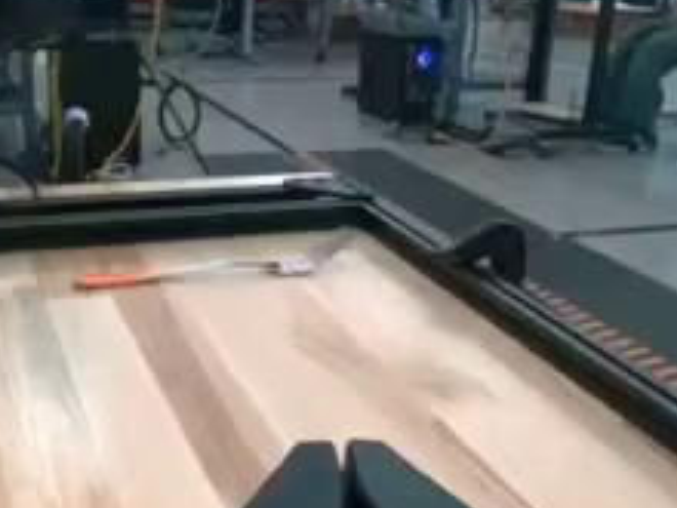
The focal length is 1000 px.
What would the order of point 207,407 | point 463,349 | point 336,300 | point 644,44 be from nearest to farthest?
point 207,407 < point 463,349 < point 336,300 < point 644,44

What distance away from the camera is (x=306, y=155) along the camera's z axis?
15.405 ft

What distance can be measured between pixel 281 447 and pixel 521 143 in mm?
4811

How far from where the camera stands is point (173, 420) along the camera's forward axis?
50.0cm

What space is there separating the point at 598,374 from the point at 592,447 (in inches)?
2.68

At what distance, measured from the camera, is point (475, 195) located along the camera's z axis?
4309 mm

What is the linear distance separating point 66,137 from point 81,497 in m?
1.219

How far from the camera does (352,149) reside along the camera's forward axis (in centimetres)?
496.1

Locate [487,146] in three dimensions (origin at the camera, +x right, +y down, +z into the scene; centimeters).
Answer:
(72.0, -52.4, 510.2)

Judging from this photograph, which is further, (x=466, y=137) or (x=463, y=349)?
(x=466, y=137)

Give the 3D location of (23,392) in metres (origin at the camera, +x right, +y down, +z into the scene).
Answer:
(-0.169, 0.074, 0.515)

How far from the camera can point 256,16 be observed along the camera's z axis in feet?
18.352

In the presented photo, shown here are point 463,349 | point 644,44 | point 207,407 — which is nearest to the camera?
point 207,407

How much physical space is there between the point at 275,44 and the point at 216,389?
5.320 m

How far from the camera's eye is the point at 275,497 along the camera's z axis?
85 millimetres

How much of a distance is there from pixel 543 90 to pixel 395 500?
5238 mm

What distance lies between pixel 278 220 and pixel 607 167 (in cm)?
426.7

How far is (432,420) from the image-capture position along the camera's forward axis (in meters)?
0.521

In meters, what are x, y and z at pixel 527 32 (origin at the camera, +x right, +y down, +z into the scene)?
(0.943, -1.118, 5.298)

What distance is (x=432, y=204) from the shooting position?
13.556ft

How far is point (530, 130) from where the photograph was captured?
205.91 inches

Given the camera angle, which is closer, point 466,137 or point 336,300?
point 336,300
